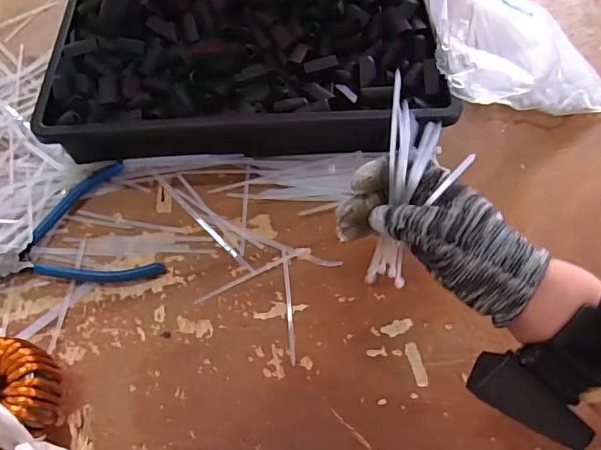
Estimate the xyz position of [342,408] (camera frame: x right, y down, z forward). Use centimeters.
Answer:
(3.0, 13.4, 35.2)

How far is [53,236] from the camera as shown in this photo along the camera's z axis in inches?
16.49

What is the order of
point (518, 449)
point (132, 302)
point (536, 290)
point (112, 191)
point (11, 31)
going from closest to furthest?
1. point (536, 290)
2. point (518, 449)
3. point (132, 302)
4. point (112, 191)
5. point (11, 31)

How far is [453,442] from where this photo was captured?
339mm

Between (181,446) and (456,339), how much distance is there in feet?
0.721

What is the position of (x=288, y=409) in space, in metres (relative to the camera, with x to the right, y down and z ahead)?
(-0.009, 0.135, 0.351)

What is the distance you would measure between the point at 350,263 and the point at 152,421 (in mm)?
195

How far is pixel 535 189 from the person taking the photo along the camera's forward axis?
44.7 cm

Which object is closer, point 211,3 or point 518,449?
point 518,449

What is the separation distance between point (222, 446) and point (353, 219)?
186 mm

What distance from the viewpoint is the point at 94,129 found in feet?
1.361

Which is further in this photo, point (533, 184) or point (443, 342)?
point (533, 184)

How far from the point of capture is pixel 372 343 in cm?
37.5

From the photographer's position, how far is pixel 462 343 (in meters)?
0.374

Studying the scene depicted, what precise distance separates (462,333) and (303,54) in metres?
0.299

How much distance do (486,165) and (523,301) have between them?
0.679 ft

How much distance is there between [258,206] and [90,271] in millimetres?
155

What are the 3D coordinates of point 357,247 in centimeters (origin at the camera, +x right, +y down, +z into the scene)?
(4.9, 1.9, 41.2)

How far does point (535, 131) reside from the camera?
0.476m

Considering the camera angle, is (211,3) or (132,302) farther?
(211,3)

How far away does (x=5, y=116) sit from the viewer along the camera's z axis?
48.1cm

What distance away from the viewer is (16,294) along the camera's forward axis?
1.296 feet

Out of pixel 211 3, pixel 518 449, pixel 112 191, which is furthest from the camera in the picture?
pixel 211 3
